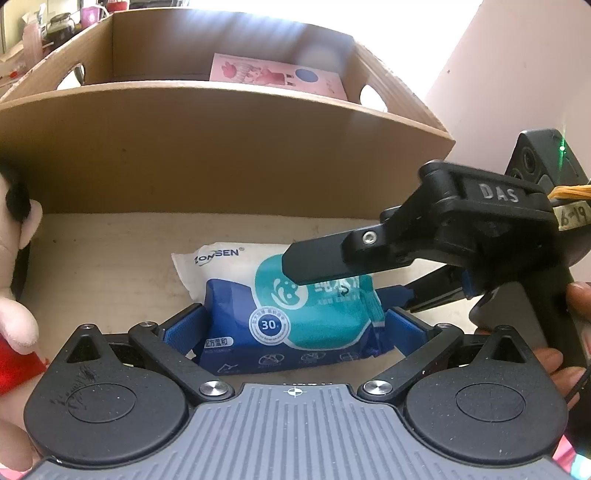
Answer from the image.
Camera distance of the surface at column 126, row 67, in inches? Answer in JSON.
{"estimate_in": 11.5}

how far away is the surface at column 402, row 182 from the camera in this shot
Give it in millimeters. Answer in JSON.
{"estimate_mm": 229}

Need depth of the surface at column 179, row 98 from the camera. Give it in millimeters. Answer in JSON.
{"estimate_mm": 131}

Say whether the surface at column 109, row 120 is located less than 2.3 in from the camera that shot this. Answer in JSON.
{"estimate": false}

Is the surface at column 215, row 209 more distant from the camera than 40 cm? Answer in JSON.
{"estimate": false}

